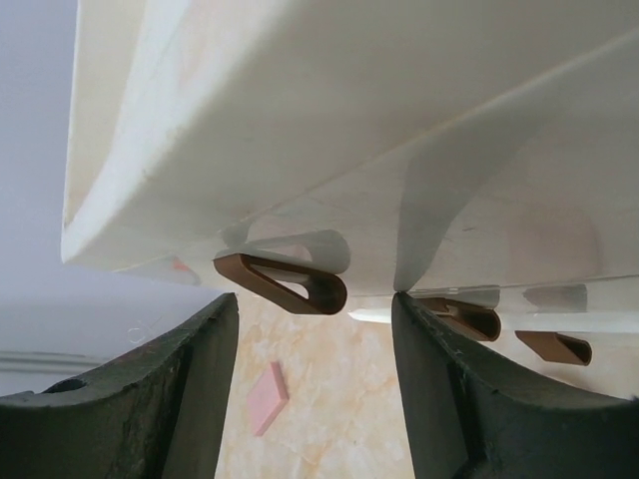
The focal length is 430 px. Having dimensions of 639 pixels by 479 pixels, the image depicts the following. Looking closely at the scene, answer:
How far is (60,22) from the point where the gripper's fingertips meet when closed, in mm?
320

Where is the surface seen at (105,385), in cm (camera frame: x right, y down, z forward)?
(-3.6, 2.4, 7.2)

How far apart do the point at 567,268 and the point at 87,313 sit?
2.577 ft

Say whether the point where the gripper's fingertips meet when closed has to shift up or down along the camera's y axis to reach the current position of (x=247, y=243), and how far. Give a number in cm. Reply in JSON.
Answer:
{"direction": "up", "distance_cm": 2.0}

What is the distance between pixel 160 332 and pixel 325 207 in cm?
83.7

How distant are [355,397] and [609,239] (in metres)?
0.332

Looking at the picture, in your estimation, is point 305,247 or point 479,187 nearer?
point 479,187

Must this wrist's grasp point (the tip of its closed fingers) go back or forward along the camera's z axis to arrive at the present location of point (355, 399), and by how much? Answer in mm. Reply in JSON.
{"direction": "forward", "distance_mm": 232}

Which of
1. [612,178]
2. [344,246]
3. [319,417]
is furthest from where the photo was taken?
[319,417]

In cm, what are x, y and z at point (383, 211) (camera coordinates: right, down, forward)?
(1.2, -0.5, 7.9)

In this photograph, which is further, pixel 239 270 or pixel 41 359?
pixel 41 359

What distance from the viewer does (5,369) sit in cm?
81.9

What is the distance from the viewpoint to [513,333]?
26.5 centimetres

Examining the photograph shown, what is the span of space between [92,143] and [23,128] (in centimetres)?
25.2

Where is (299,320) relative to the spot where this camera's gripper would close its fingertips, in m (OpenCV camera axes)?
(-0.022, 0.071, 0.341)

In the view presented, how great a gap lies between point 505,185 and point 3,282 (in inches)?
29.02

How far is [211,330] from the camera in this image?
0.109 m

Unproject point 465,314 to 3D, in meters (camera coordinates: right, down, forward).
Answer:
(0.054, 0.028, 0.158)

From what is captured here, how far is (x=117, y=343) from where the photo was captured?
33.61 inches

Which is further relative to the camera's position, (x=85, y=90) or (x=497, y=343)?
(x=497, y=343)

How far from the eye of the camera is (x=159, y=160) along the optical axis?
0.066 m

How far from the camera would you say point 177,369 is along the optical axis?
0.277ft

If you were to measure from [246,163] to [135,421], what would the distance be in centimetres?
4.2

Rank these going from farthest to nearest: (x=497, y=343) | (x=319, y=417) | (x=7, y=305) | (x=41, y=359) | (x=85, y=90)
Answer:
1. (x=41, y=359)
2. (x=7, y=305)
3. (x=319, y=417)
4. (x=497, y=343)
5. (x=85, y=90)

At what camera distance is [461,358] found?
8.8 cm

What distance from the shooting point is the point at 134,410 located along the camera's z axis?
6.5 cm

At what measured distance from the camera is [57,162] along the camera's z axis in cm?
44.1
